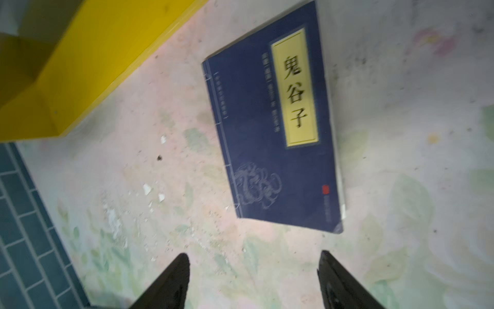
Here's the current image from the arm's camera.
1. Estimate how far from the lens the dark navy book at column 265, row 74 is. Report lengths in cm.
17.7 centimetres.
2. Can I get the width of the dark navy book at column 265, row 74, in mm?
127 millimetres.
